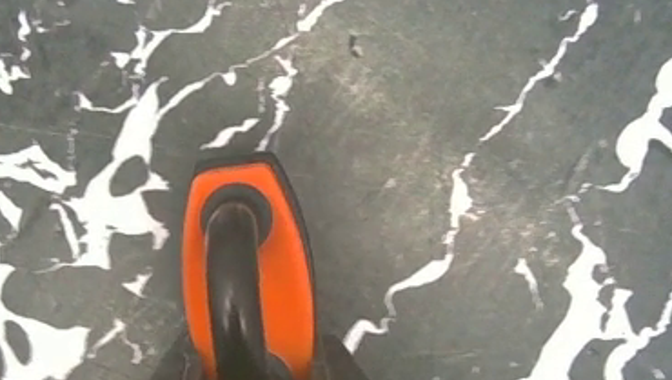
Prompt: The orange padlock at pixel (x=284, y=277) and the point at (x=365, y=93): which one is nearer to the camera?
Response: the orange padlock at pixel (x=284, y=277)

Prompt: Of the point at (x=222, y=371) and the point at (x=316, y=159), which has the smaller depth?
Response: the point at (x=222, y=371)

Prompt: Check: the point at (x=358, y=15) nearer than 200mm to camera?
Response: yep

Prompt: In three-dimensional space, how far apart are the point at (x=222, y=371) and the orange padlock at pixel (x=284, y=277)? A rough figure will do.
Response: 20mm

